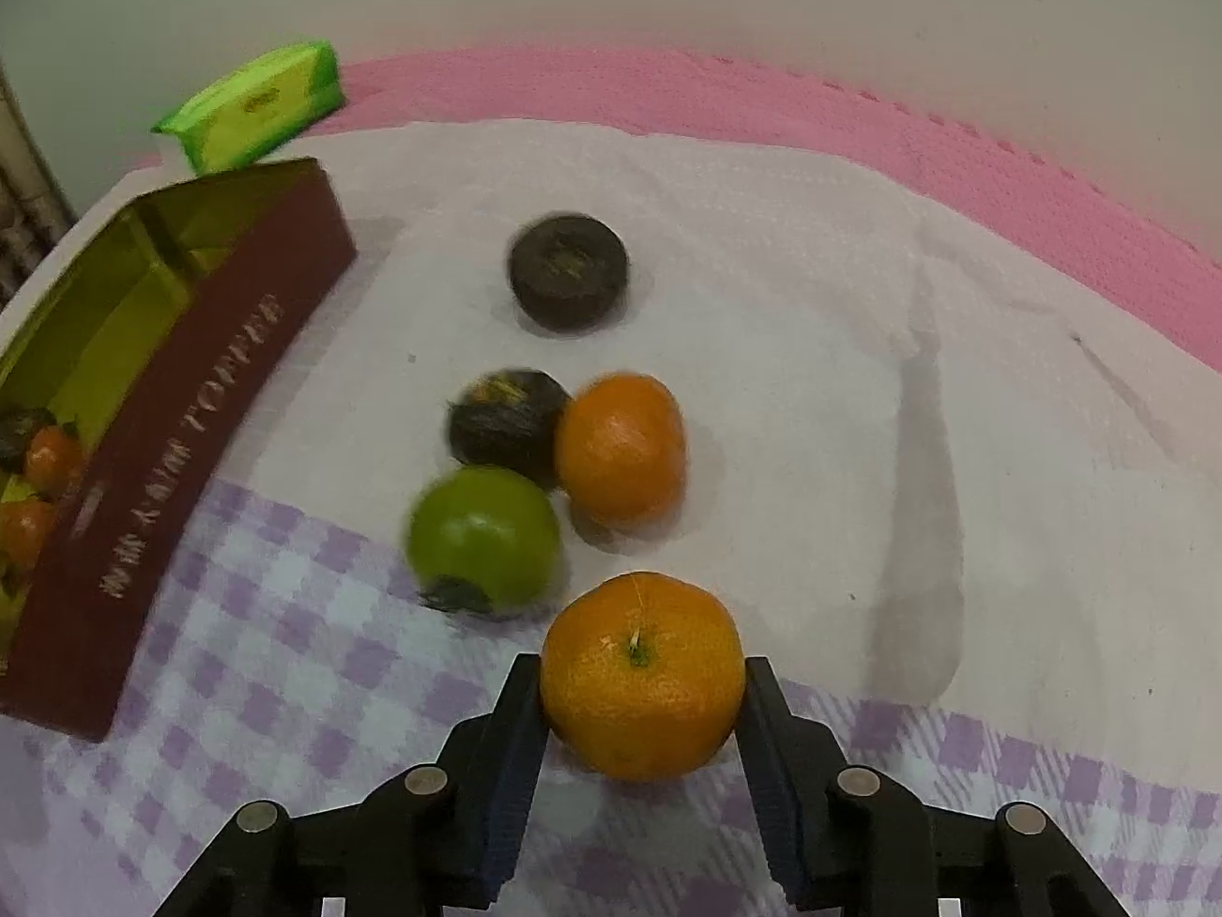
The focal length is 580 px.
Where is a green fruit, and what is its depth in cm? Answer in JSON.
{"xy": [482, 531], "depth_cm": 13.3}
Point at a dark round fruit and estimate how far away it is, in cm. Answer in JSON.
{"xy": [566, 268], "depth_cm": 18.8}
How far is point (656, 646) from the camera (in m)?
0.10
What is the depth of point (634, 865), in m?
0.13
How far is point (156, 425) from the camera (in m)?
0.15
